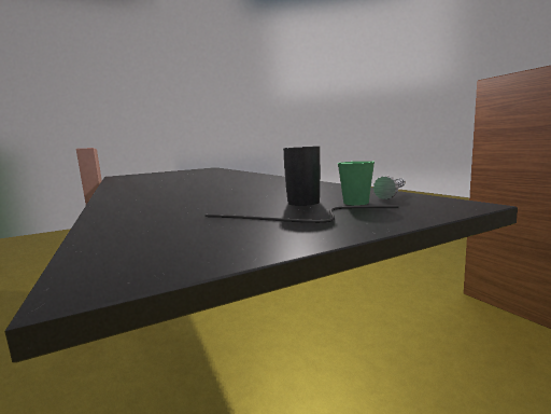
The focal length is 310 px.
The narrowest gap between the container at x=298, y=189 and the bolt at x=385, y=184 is 11 cm.
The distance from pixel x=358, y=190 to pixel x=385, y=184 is 8 cm.
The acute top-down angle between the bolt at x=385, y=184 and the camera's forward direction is 42 deg.
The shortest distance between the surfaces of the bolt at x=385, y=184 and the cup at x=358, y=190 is 3 cm.
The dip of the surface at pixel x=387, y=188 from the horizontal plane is 90 deg.
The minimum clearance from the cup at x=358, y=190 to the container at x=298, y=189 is 3 cm.
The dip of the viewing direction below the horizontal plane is 11 deg.
